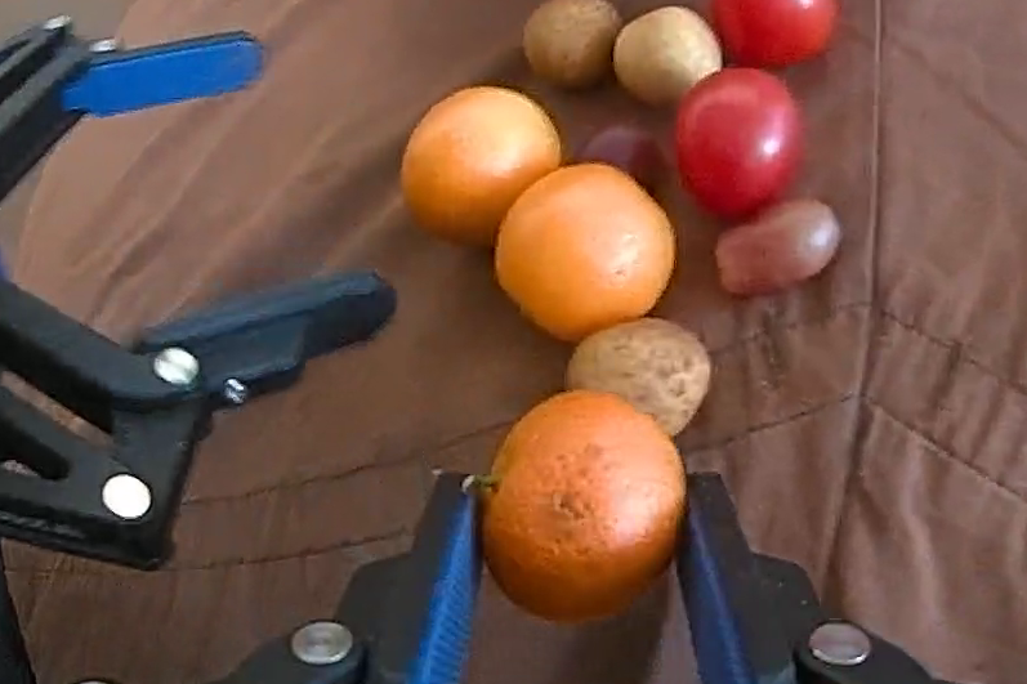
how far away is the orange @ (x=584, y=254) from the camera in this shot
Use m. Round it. 0.15 m
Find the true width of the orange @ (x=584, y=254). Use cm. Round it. 4 cm
